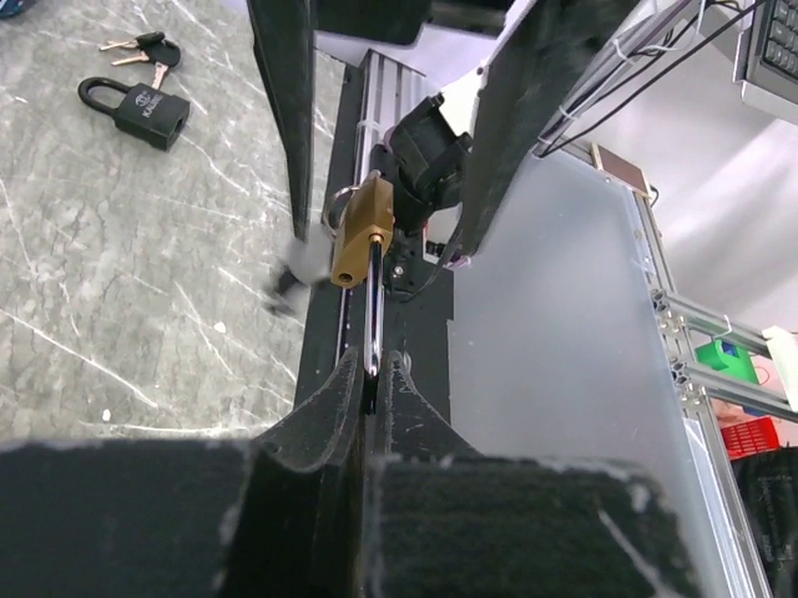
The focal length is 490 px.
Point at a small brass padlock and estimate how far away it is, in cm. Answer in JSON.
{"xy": [367, 221], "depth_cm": 15.3}
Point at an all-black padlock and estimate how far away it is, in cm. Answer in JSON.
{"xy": [151, 115], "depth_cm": 44.3}
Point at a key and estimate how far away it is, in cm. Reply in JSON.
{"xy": [153, 37], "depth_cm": 49.2}
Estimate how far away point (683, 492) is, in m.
0.597
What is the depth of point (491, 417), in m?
0.502
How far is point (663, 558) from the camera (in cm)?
3.0
